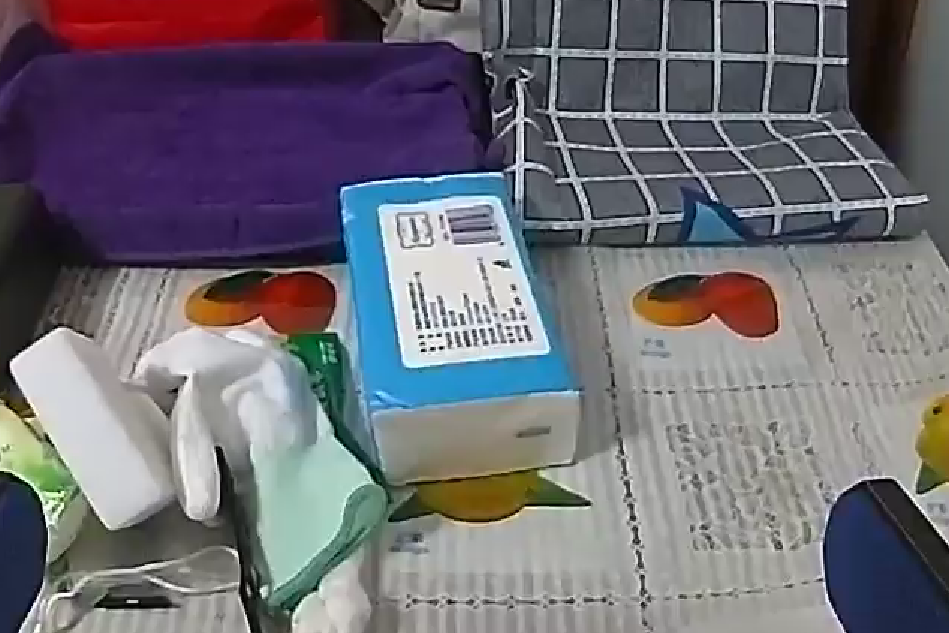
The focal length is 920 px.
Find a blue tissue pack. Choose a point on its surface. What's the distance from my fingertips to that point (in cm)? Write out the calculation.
Where the fingertips would meet: pixel (444, 471), depth ~ 12.9 cm
Blue tissue pack: pixel (463, 371), depth ~ 38.4 cm
Ahead = object depth - fingertip depth = 38.4 - 12.9 = 25.5 cm
Right of the fingertips ~ 1.0 cm
Down from the fingertips ~ 2.9 cm
Total distance = sqrt(ahead**2 + right**2 + down**2) = sqrt(25.5**2 + 1.0**2 + 2.9**2) = 25.7 cm
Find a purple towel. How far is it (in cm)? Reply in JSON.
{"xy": [205, 154], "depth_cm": 61.7}
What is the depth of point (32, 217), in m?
0.478
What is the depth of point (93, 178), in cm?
59.4
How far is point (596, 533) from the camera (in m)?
0.381
